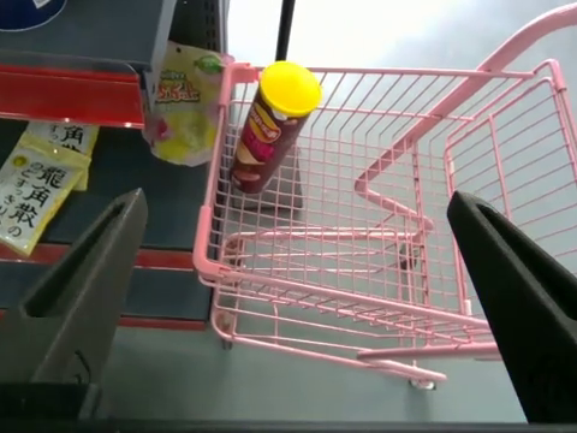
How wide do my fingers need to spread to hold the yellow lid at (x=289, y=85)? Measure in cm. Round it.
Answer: about 7 centimetres
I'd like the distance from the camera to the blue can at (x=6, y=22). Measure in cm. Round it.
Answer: about 26 centimetres
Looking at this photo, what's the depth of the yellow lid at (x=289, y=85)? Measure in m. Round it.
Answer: about 0.42 metres
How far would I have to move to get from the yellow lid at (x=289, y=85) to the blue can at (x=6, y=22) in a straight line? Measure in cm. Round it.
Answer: about 25 centimetres
